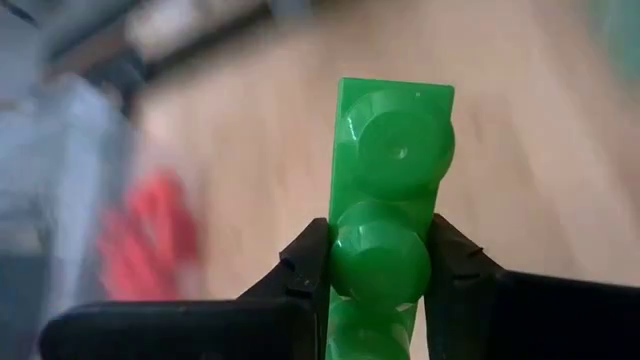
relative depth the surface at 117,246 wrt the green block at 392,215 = 0.199 meters
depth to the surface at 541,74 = 0.263 meters
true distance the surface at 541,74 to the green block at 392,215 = 0.257 meters
